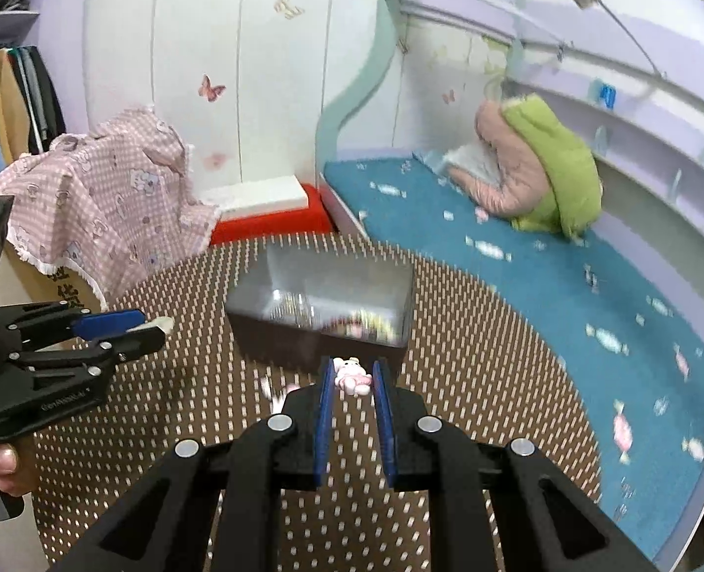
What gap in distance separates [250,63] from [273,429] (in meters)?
1.470

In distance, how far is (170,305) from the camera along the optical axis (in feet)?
1.021

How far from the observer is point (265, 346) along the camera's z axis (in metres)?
0.240

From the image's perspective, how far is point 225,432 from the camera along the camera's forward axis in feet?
0.687

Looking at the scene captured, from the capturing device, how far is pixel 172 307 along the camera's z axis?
30.9cm

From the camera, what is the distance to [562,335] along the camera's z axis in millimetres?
672

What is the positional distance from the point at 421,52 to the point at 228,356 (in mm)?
1648

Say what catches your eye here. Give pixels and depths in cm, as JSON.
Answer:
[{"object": "small pink charm", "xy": [351, 374], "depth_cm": 13.1}, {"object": "box", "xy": [323, 309], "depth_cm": 31.9}]

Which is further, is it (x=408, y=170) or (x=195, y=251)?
(x=408, y=170)

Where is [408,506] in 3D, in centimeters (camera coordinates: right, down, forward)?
(4.1, 15.9, 17.4)

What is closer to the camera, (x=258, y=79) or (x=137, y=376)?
(x=137, y=376)

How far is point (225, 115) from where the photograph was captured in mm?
1151

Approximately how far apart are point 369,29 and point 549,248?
4.203ft

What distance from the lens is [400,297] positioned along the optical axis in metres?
0.298

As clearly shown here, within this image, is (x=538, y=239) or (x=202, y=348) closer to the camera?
(x=202, y=348)

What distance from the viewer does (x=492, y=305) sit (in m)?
0.337

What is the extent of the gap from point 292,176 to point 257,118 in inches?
13.91

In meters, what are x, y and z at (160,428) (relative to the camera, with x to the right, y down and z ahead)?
(-0.163, 0.121, 0.200)
